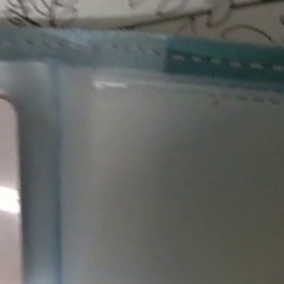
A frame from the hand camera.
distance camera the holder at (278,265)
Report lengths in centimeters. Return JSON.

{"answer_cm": 10}

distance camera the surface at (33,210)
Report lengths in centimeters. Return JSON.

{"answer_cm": 10}

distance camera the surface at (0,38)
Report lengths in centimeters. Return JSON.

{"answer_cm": 10}

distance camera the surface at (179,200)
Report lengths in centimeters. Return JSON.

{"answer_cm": 10}

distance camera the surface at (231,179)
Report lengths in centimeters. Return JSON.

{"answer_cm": 9}

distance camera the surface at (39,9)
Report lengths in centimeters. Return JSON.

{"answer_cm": 10}

